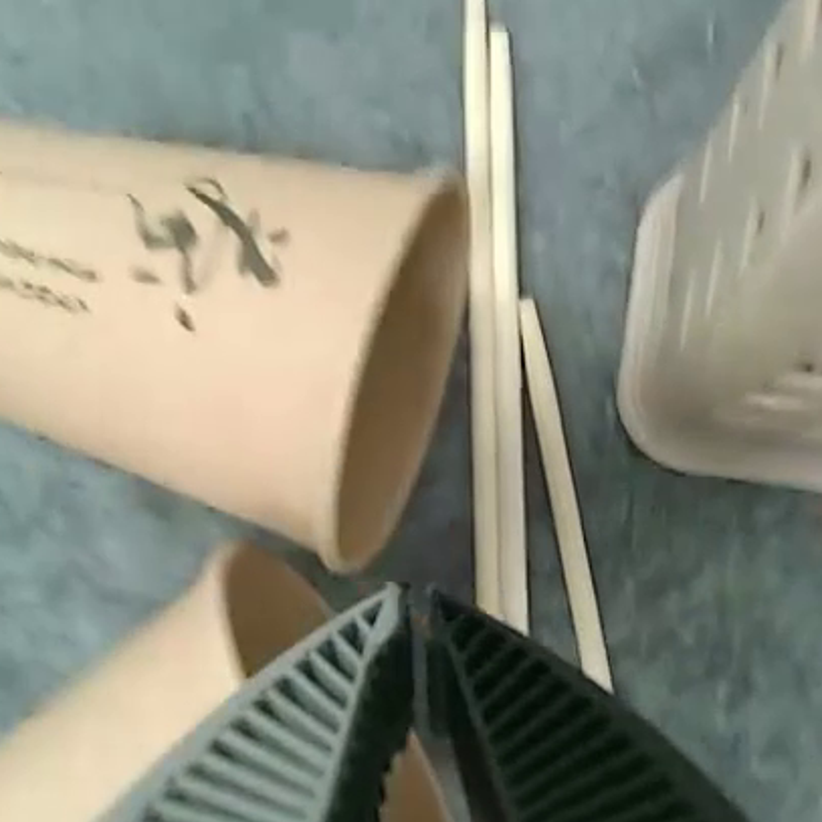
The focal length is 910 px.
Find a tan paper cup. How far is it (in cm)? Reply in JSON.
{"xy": [229, 324], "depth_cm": 12.4}
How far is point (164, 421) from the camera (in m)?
0.13
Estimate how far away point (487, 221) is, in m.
0.17
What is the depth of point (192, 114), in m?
0.18
